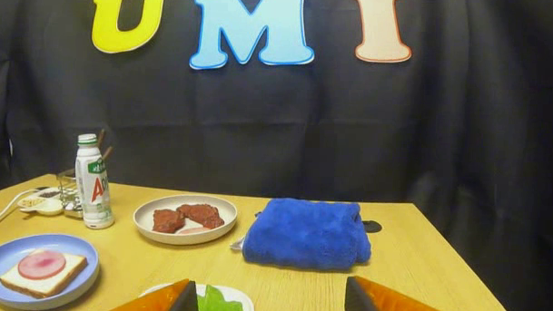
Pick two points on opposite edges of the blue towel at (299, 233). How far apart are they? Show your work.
True span ≈ 17.6 cm
Edge pixels: (249, 230), (368, 238)
Span in the image = √((368 − 249)² + (238 − 230)²) = 119 px
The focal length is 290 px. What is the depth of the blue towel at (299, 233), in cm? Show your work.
Depth = focal length × true span ÷ span in the image = 290 × 17.6 ÷ 119 = 42.9 cm
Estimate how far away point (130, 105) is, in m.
0.818
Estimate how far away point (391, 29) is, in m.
0.684
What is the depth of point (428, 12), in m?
0.643
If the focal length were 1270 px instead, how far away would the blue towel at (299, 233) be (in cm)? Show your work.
Depth = focal length × true span ÷ span in the image = 1270 × 17.6 ÷ 119 = 187.8 cm
